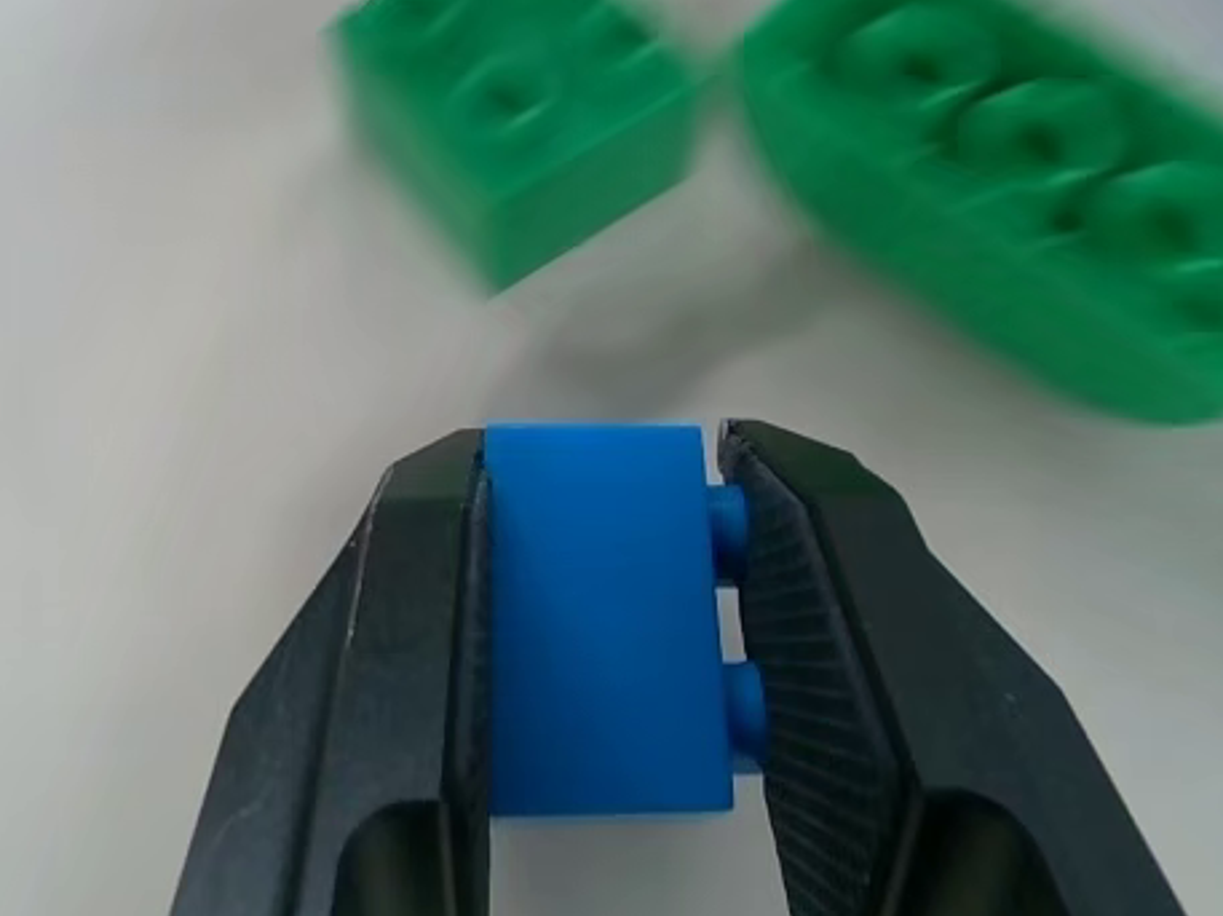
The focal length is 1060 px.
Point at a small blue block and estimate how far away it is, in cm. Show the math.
Location: (608, 657)
Edge pixels: (622, 425), (628, 816)
Size in the image = sqrt((628 - 622)**2 + (816 - 425)**2) = 391 px
True size ~ 3.2 cm
Depth = focal length * true size / size in the image = 1060 * 3.2 / 391 = 8.7 cm
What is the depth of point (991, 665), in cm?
6.5
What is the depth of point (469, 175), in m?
0.113
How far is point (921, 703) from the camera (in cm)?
6.2
